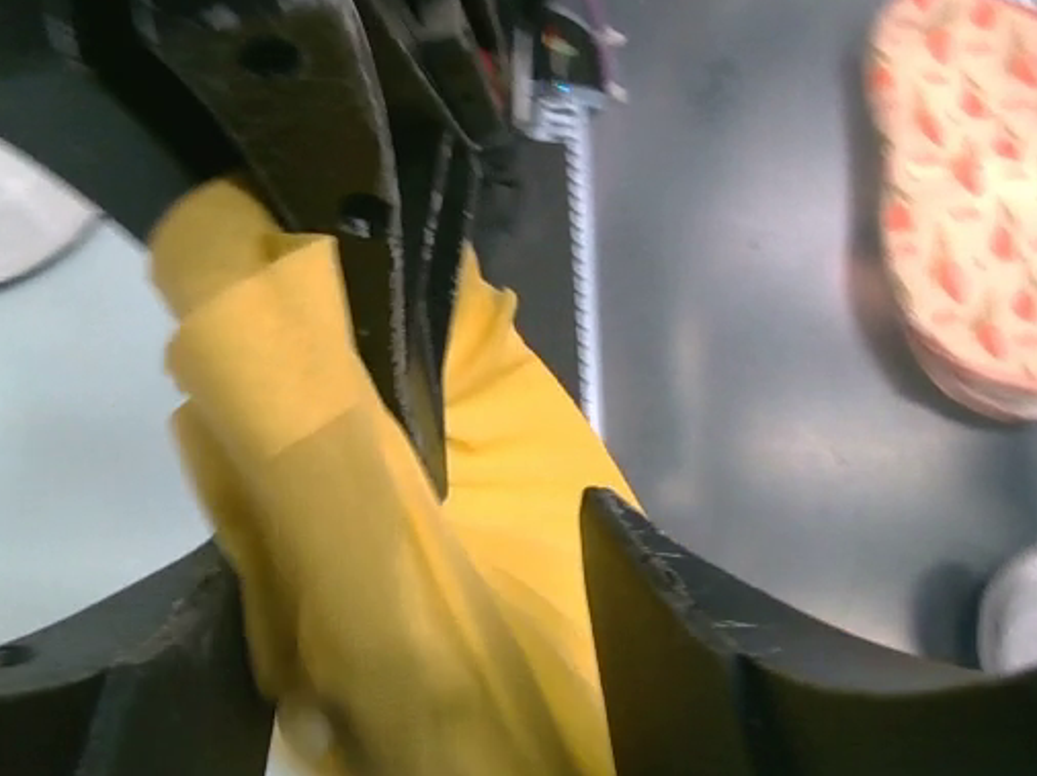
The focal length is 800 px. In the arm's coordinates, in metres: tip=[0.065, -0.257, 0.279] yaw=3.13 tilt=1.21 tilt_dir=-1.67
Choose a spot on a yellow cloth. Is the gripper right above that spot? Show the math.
Yellow cloth: at (402, 633)
Going straight down, the gripper lands at: (327, 611)
Offset right in the picture ≈ -0.014 m, after correcting for the viewing angle (in raw pixels, the point is right of the landing spot)
Offset up in the picture ≈ -0.025 m
Picture right, in the arm's axes = (cos(yaw), sin(yaw)) = (cos(3.13), sin(3.13)) = (-1.000, 0.012)
Picture up, in the arm's axes = (-sin(yaw), cos(yaw)) = (-0.012, -1.000)
Move = offset right × picture right + offset up × picture up = -0.014 × (-1.000, 0.012) + (-0.025) × (-0.012, -1.000) = (0.014, 0.025) m
Target = tip + move = (0.065, -0.257) + (0.014, 0.025) = (0.079, -0.232) m
Length of the move = √(0.014² + 0.025²) = 0.029 m
Lined up (within 0.02 m)? 0.029 ≥ 0.02, so no
